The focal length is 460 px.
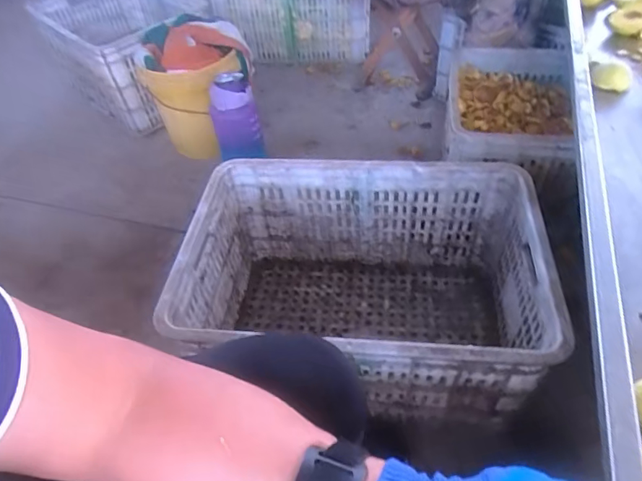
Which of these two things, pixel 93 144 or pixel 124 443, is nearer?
pixel 124 443

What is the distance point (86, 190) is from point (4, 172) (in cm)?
38.7

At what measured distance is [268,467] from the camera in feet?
0.862

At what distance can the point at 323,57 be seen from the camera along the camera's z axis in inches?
68.91

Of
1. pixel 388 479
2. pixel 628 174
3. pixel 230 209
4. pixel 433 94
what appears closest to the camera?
pixel 388 479

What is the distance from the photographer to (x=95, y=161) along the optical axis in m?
1.426

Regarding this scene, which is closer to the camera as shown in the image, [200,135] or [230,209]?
[230,209]

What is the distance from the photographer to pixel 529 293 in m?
0.685

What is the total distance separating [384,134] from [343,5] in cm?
41.8

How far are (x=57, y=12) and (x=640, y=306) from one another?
1.719m

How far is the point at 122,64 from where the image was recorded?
50.56 inches

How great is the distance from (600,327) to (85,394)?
1.276 feet

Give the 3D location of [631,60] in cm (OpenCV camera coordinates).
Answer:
(52.4, -30.4, 76.5)

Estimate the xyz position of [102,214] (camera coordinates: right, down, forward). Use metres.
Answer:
(-0.589, -0.069, 1.253)

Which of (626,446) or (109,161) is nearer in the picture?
(626,446)

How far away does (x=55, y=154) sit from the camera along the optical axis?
60.17 inches

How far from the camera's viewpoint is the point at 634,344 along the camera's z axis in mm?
423

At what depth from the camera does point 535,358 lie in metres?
0.537

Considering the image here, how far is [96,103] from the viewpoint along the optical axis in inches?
56.89

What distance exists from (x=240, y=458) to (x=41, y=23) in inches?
62.40

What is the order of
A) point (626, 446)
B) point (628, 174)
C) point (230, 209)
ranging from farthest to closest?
point (230, 209) > point (628, 174) > point (626, 446)

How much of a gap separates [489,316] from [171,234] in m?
0.745

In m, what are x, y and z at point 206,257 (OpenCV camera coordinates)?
(-0.190, 0.028, 0.766)
